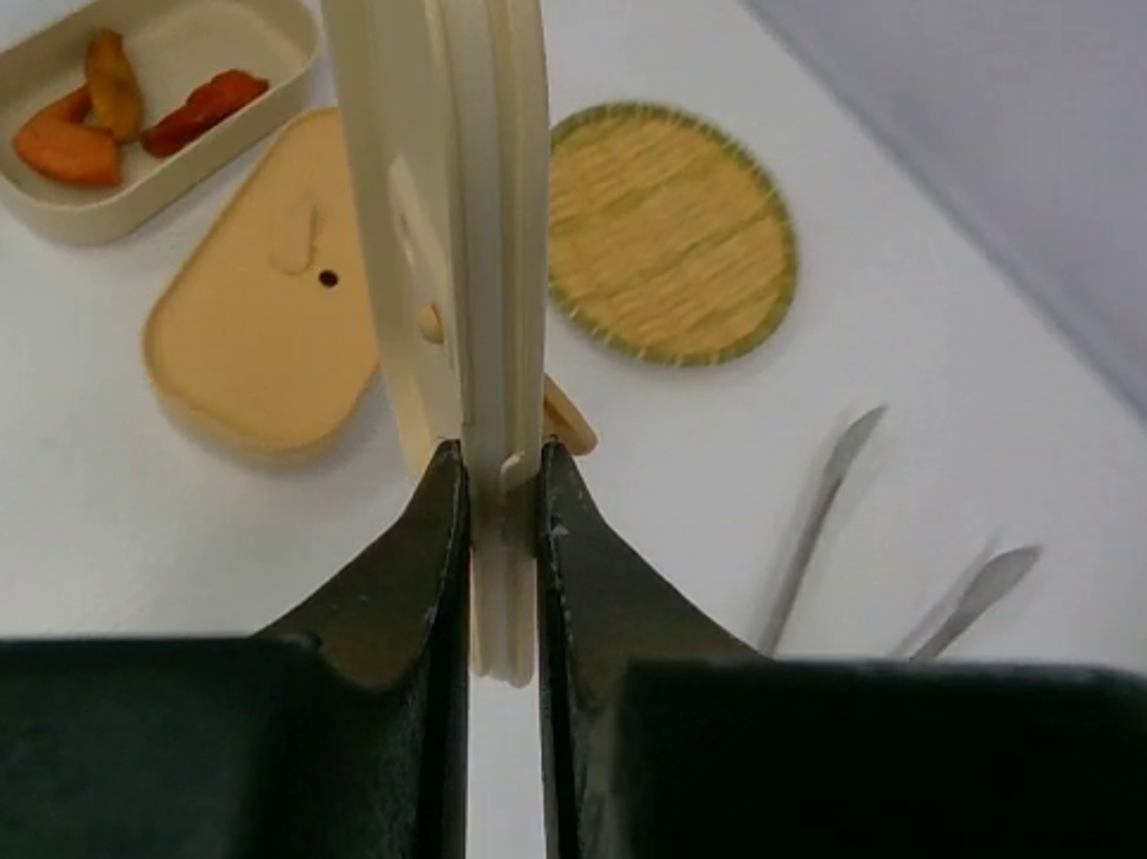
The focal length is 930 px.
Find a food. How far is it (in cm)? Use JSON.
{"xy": [231, 91], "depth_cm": 49.1}
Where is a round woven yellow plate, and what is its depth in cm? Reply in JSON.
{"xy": [675, 252], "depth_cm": 56.3}
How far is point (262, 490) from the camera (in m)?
0.452
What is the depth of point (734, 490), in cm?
52.1
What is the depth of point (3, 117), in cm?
48.1
